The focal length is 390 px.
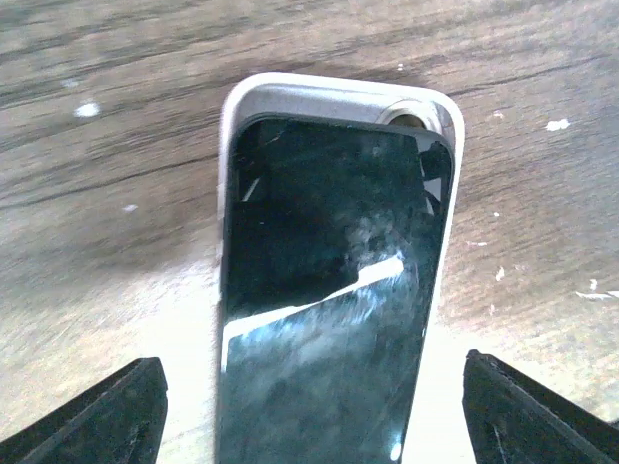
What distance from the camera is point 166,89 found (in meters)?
0.116

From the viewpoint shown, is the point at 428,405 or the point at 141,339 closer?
the point at 141,339

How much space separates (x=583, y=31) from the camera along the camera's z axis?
0.136 m

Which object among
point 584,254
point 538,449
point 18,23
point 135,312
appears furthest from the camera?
point 584,254

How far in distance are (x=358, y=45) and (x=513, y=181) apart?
0.077 metres

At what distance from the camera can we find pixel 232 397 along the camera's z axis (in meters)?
0.124

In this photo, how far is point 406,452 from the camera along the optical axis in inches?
6.81

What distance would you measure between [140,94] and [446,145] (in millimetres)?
93

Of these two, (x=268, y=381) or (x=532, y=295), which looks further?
(x=532, y=295)

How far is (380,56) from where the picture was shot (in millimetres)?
125

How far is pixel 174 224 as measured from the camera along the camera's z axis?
12.6cm

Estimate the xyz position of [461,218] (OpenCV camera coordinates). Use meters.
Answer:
(0.057, -0.005, 0.146)

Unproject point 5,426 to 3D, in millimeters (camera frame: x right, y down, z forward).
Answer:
(-104, 67, 133)

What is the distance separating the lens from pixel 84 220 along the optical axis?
0.121 metres

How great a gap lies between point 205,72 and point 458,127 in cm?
8.6

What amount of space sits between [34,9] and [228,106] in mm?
55

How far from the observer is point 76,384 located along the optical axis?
5.28 inches

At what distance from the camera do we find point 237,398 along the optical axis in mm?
125

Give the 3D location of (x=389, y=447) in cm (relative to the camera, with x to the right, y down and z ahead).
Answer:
(3.0, 8.1, 14.5)

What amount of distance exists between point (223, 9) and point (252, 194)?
5.5 cm

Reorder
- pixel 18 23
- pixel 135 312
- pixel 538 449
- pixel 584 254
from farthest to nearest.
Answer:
pixel 584 254, pixel 135 312, pixel 18 23, pixel 538 449

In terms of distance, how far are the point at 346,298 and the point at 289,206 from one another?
0.116ft

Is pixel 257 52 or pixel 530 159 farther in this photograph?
pixel 530 159
